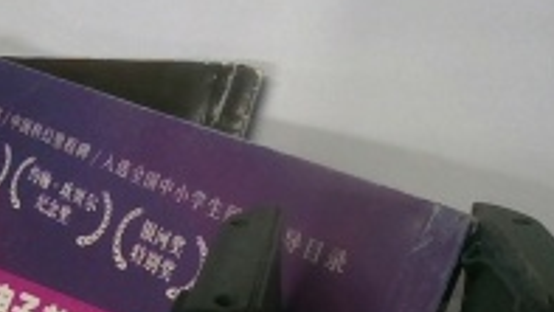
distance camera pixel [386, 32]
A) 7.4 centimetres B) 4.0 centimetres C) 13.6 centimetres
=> C
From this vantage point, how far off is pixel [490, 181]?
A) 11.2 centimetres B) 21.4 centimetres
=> A
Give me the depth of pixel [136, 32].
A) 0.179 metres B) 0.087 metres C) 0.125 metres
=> A
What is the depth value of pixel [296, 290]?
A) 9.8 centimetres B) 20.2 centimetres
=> A
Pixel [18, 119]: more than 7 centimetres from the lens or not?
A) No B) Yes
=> B
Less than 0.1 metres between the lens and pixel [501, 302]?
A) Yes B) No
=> A
